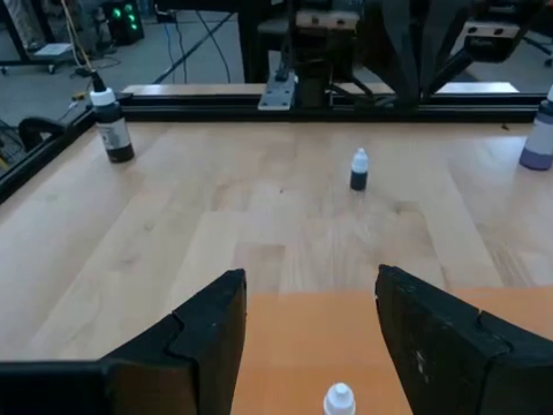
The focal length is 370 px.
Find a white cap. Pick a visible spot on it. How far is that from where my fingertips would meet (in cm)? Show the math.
Where the fingertips would meet: pixel (308, 276), depth ≈ 11.0 cm
White cap: pixel (338, 399), depth ≈ 19.9 cm
Forward = object depth - fingertip depth = 19.9 - 11.0 = 8.9 cm
Right of the fingertips ≈ 2.4 cm
Down from the fingertips ≈ 8.2 cm
Total distance = √(forward² + right² + down²) = √(8.9² + 2.4² + 8.2²) = 12.3 cm
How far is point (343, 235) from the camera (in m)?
0.368
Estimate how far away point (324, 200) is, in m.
0.417
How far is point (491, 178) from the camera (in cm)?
43.6
